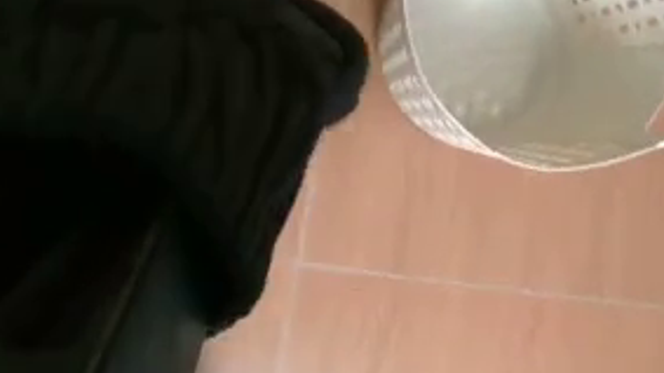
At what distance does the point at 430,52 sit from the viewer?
122.4 cm

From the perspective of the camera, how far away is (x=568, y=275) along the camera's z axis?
1312 mm

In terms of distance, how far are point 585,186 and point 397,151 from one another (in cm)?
35.2

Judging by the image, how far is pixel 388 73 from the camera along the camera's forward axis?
1164mm

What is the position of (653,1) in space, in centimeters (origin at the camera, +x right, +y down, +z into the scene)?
(47.1, -27.2, 105.0)

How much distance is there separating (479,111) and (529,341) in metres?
0.410

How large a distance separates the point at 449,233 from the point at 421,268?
74mm

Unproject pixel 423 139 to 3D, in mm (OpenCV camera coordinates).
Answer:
(153, -77, 1251)

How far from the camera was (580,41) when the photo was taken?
1204 millimetres

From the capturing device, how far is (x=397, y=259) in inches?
49.18

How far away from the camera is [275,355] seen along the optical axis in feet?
3.988

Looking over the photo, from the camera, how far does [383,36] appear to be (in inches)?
44.83

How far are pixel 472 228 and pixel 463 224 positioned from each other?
0.019 metres

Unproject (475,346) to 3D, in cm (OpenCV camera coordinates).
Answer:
(24.3, 26.9, 128.2)

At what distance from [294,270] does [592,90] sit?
54.3 centimetres

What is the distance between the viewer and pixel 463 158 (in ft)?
4.150

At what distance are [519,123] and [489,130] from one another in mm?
51

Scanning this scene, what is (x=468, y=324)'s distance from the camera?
1279mm
